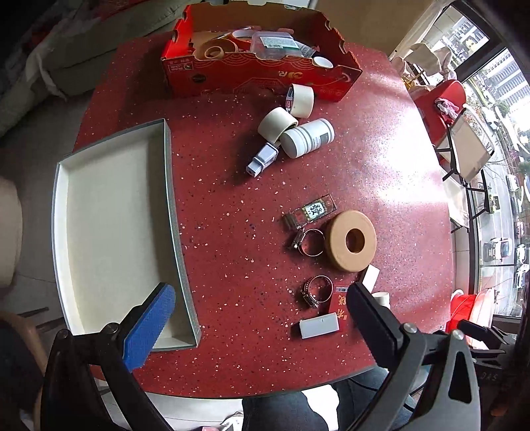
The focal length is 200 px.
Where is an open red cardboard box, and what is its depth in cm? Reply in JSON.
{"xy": [258, 76], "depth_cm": 19.3}
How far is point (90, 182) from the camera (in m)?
0.186
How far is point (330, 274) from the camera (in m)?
0.213
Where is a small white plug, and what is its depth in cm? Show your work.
Location: (261, 159)
Opposite edges: (249, 174), (274, 147)
Apparent span = √((274 − 249)² + (174 − 147)²) = 37 px
Real span ≈ 3.8 cm
Depth = focal length × real span / apparent span = 200 × 3.8 / 37 = 20.5 cm
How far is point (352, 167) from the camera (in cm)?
22.9
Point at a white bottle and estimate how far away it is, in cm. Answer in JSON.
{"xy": [307, 137], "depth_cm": 19.4}
